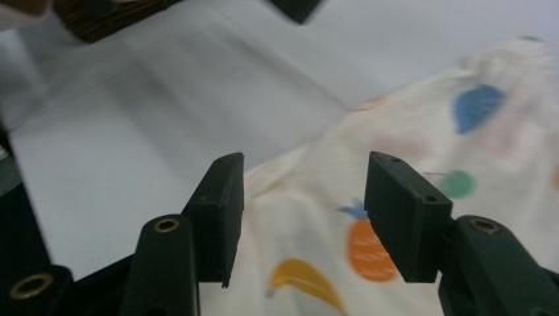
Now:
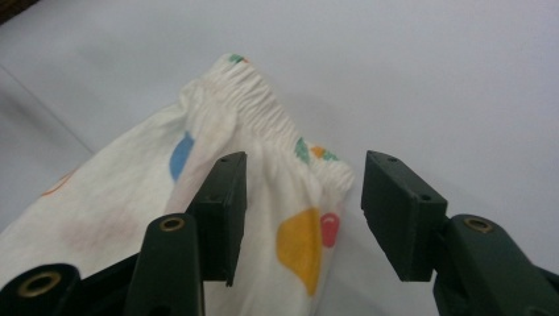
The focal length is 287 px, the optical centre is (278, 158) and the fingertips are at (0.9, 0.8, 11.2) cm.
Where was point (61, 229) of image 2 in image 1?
[373, 137]
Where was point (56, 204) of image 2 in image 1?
[370, 119]
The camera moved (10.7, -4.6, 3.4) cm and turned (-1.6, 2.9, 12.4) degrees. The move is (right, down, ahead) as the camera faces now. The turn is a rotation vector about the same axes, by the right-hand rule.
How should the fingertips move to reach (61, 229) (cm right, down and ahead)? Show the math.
Same point in image 1: (373, 137)
Lens distortion: small
With the camera's turn undone = (373, 137) rotated by (1.6, -2.9, -12.4) degrees = (350, 111)
Shift in x = 350 − 61 = 289 px
Pixels from centre = 350 − 278 = 72 px
Depth = (focal length × move right − pixels from centre × move ahead) / shift = (287 × 10.7 − 72 × 3.4) / 289 = (3070.9 − 244.8) / 289 = 2826.1 / 289 = 9.8 cm
Right of the camera = (x − centre x) × depth / focal length = (61 − 278) × 9.8 / 287 = -7.4 cm
Down from the camera = (y − centre y) × depth / focal length = (229 − 158) × 9.8 / 287 = 2.4 cm
Offset = (right, down, depth) − fingertips = (-7.4, 2.4, 9.8) − (0.9, 0.8, 11.2) = (-8.3, 1.6, -1.4) cm
Between the fingers? no
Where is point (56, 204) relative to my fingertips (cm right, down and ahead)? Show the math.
Same point in image 1: (370, 119)
Lens distortion: small
With the camera's turn undone = (370, 119) rotated by (1.6, -2.9, -12.4) degrees = (344, 94)
Shift in x = 344 − 56 = 288 px
Pixels from centre = 344 − 278 = 66 px
Depth = (focal length × move right − pixels from centre × move ahead) / shift = (287 × 10.7 − 66 × 3.4) / 288 = (3070.9 − 224.4) / 288 = 2846.5 / 288 = 9.9 cm
Right of the camera = (x − centre x) × depth / focal length = (56 − 278) × 9.9 / 287 = -7.7 cm
Down from the camera = (y − centre y) × depth / focal length = (204 − 158) × 9.9 / 287 = 1.6 cm
Offset = (right, down, depth) − fingertips = (-7.7, 1.6, 9.9) − (0.9, 0.8, 11.2) = (-8.6, 0.8, -1.3) cm
Between the fingers? no
